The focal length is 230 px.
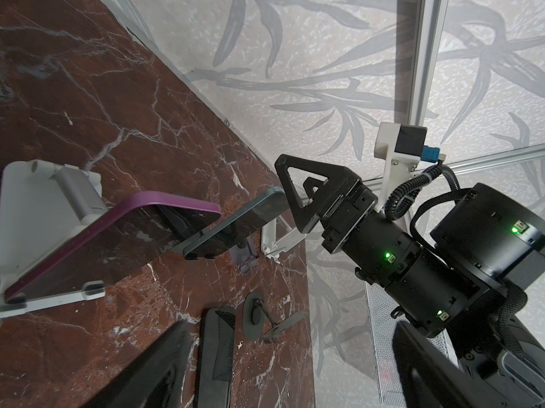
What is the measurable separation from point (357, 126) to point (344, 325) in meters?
0.59

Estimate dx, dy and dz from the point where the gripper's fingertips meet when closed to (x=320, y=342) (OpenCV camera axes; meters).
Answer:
(0.158, 0.386, 0.671)

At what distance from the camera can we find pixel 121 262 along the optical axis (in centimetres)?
18.9

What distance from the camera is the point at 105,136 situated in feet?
0.89

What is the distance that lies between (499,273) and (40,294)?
1.143 ft

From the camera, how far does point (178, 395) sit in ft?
0.29

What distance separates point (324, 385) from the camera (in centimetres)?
72.3

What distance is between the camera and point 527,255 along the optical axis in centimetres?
15.8

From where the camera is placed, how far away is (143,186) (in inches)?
11.84

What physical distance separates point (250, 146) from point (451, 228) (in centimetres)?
50.3

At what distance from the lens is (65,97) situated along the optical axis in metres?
0.24

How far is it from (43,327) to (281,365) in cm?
47.4

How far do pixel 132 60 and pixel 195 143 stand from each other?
0.418 feet

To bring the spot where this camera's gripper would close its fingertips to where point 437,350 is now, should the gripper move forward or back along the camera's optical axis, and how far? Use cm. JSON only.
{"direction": "back", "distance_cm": 2.4}

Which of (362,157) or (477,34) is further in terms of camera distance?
(362,157)

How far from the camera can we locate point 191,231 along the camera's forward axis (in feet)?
0.61

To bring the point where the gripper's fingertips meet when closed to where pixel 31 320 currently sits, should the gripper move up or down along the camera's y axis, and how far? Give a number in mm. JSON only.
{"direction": "down", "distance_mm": 35}

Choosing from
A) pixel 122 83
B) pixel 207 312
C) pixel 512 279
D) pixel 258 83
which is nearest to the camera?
pixel 512 279

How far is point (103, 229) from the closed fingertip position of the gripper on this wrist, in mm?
113

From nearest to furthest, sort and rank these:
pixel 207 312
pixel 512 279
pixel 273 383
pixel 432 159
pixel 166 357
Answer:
1. pixel 166 357
2. pixel 512 279
3. pixel 432 159
4. pixel 207 312
5. pixel 273 383

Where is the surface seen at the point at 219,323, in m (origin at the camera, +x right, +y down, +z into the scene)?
(-0.081, 0.174, 0.366)

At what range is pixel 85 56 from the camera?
26.5cm

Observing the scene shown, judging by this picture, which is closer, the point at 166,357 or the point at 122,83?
the point at 166,357

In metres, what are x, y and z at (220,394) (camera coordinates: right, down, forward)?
(-0.075, 0.265, 0.350)

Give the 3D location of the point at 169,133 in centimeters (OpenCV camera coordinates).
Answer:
(-14.9, -9.7, 35.2)

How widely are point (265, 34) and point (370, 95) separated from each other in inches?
9.83
